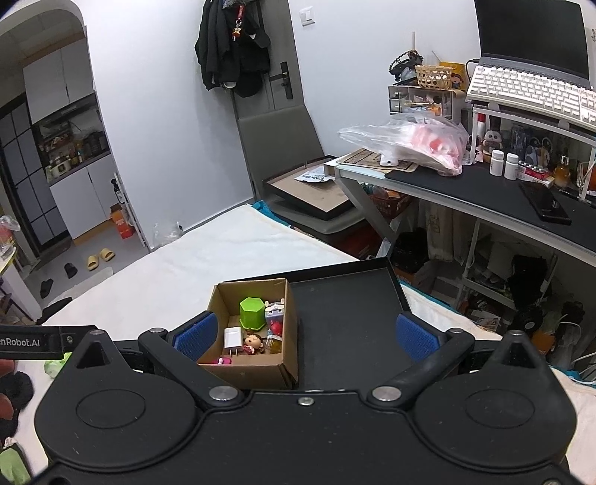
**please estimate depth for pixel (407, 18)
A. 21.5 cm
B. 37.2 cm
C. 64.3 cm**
C

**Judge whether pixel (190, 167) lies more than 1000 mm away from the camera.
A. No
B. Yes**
B

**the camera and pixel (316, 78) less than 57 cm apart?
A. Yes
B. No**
B

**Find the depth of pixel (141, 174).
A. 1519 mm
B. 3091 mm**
A

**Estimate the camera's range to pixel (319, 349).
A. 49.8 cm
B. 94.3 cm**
A

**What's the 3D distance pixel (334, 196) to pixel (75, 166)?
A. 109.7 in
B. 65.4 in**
A

